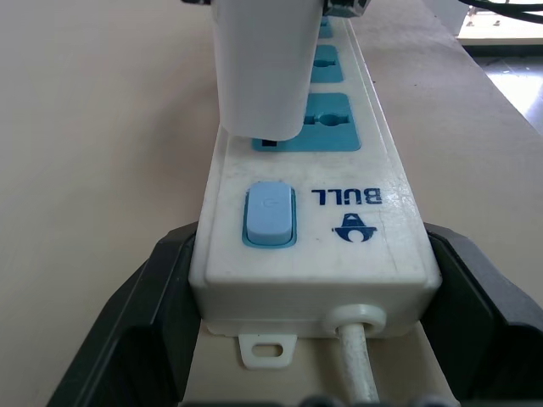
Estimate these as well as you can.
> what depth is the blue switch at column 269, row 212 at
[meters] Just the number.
0.082
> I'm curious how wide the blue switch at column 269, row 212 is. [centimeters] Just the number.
1.2
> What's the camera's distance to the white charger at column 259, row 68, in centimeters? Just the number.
7.6
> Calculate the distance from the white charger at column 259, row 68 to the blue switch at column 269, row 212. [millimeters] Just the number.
34
